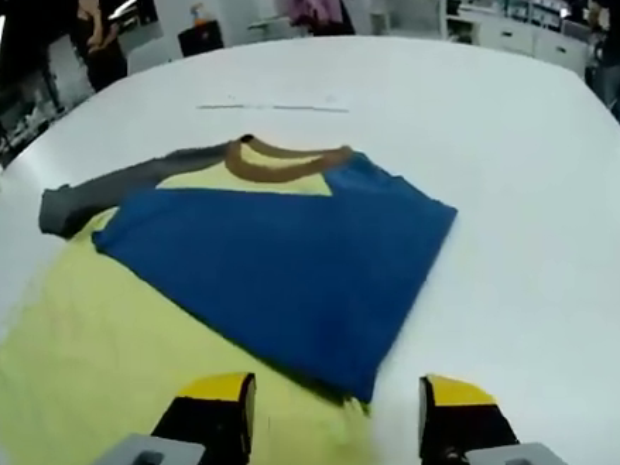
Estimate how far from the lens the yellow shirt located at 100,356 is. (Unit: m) approximately 0.168 m
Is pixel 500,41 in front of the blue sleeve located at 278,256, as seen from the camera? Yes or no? no
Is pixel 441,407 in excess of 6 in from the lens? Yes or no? no
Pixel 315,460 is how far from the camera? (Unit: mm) approximately 112 mm
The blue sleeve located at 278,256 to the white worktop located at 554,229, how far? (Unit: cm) approximately 21.5 cm
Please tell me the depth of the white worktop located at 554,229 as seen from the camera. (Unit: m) approximately 0.180 m
